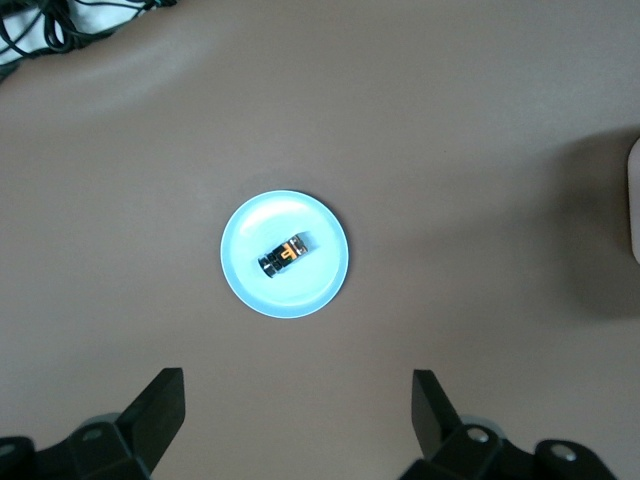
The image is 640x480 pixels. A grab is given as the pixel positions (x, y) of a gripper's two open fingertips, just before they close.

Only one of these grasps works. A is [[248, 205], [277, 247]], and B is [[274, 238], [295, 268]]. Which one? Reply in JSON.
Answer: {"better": "B", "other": "finger_hits_object"}

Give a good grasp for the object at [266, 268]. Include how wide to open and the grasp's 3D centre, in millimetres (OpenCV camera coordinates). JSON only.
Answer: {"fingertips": [[275, 239], [296, 267]], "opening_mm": 50, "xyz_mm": [-54, 13, 562]}

